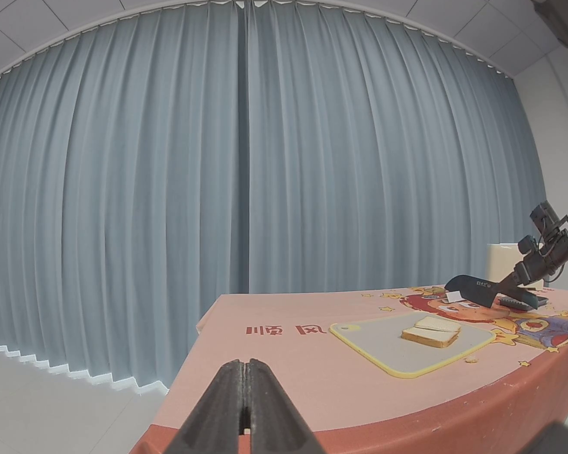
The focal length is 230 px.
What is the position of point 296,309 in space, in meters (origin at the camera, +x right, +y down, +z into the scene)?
(0.033, 0.198, 0.523)

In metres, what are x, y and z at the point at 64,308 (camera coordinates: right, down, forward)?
(-1.280, 0.465, 0.872)

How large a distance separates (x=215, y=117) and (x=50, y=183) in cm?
109.7

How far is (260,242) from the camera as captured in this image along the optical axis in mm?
1085

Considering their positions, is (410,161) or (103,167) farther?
(410,161)

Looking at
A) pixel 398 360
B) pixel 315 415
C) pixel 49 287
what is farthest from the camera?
pixel 49 287

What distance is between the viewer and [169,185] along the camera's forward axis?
1022 millimetres

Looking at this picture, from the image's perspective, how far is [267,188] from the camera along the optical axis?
1114 millimetres

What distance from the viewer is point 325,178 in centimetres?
115.4

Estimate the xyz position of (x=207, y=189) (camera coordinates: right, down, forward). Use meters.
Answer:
(-0.370, -0.189, 1.061)

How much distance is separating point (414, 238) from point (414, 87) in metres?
1.08

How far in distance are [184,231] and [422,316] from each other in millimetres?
987

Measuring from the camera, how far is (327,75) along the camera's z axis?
1273 millimetres

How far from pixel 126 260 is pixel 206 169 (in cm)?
63.0

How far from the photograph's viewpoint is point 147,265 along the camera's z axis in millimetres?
980

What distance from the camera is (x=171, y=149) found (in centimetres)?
106.8

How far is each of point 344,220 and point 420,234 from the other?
1.602 ft

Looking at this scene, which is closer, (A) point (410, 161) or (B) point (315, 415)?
(B) point (315, 415)

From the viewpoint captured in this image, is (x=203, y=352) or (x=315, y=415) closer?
(x=315, y=415)

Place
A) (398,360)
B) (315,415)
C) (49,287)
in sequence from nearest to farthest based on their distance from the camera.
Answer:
(315,415)
(398,360)
(49,287)

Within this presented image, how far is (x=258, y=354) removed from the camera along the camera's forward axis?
288mm

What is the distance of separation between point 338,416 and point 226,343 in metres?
0.21

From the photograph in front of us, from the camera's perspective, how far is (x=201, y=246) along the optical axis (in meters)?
1.03
